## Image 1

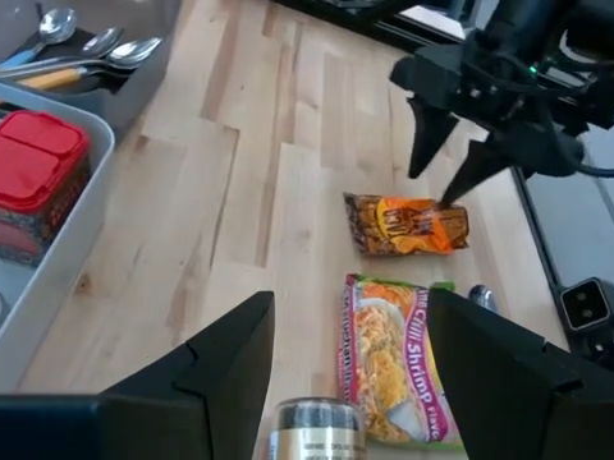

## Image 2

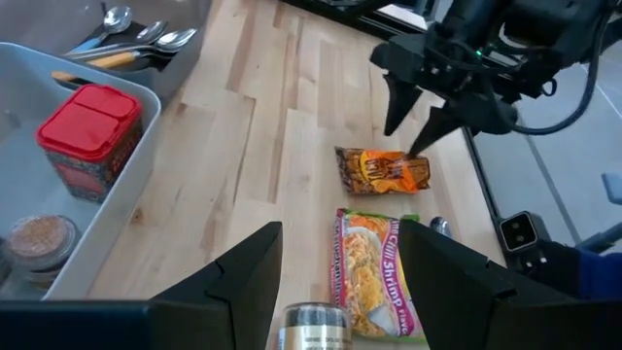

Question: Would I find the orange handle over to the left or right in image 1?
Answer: left

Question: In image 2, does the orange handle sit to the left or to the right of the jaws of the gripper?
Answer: left

